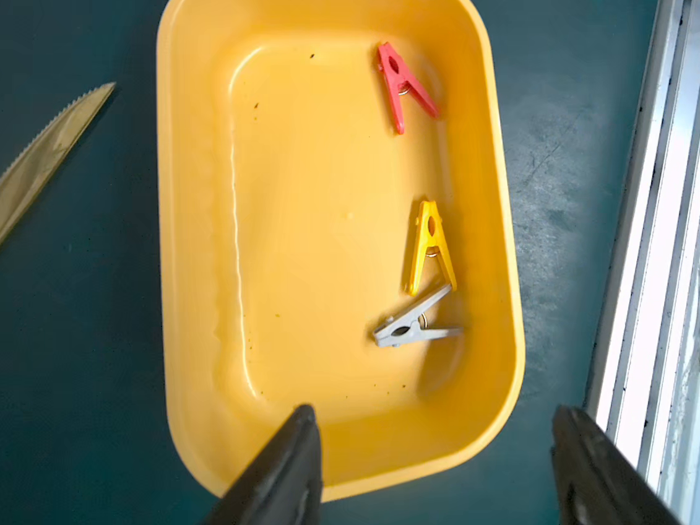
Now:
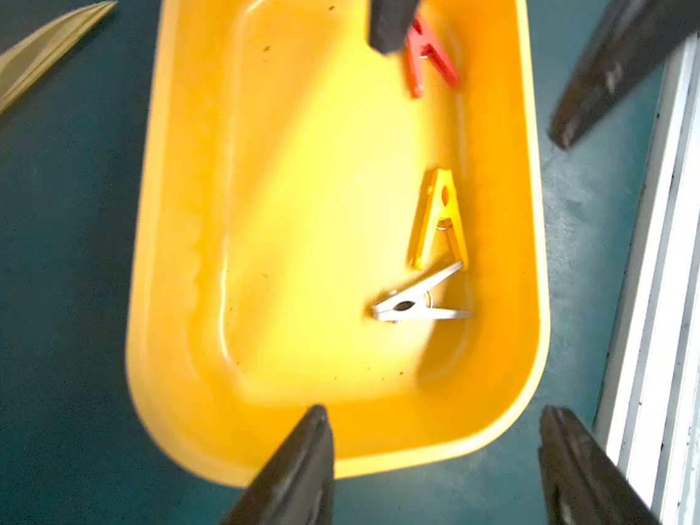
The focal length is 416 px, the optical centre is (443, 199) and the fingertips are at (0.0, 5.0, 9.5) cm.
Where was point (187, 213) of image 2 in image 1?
[202, 271]
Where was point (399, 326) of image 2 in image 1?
[398, 347]
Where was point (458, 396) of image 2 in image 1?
[453, 407]
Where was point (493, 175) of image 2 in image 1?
[473, 198]
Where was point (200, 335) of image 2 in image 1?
[226, 375]
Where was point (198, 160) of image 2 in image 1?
[206, 221]
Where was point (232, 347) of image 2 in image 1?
[255, 379]
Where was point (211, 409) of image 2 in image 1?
[241, 440]
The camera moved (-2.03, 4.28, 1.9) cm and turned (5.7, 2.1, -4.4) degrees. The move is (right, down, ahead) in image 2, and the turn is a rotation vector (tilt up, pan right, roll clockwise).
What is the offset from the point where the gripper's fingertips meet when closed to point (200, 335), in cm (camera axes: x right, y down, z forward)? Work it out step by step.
Match in image 1: (226, 375)
Lens distortion: small
Without the rotation = (226, 375) rotated by (-5.7, -2.1, 4.4) degrees = (180, 411)
Shift in y = 411 − 335 = 76 px
Pixels from centre = 411 − 199 = 212 px
Depth = (focal length × move down − pixels from centre × move ahead) / shift = (416 × 4.28 − 212 × 1.9) / 76 = (1780.48 − 402.8) / 76 = 1377.68 / 76 = 18.1 cm
Right of the camera ≈ -10.5 cm
Down from the camera ≈ 5.6 cm
From the fingertips = (right, down, depth) − fingertips = (-10.5, 5.6, 18.1) − (0.0, 5.0, 9.5) = (-10.5, 0.6, 8.6) cm
Would closing now pinch that exact spot? no
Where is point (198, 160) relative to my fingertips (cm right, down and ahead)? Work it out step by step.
Match in image 1: (206, 221)
Lens distortion: small
Without the rotation = (206, 221) rotated by (-5.7, -2.1, 4.4) degrees = (181, 244)
Shift in y = 244 − 160 = 84 px
Pixels from centre = 244 − 199 = 45 px
Depth = (focal length × move down − pixels from centre × move ahead) / shift = (416 × 4.28 − 45 × 1.9) / 84 = (1780.48 − 85.5) / 84 = 1694.98 / 84 = 20.2 cm
Right of the camera = (x − centre x) × depth / focal length = (198 − 443) × 20.2 / 416 = -11.9 cm
Down from the camera = (y − centre y) × depth / focal length = (160 − 199) × 20.2 / 416 = -1.9 cm
From the fingertips = (right, down, depth) − fingertips = (-11.9, -1.9, 20.2) − (0.0, 5.0, 9.5) = (-11.9, -6.9, 10.7) cm
Would closing now pinch that exact spot? no
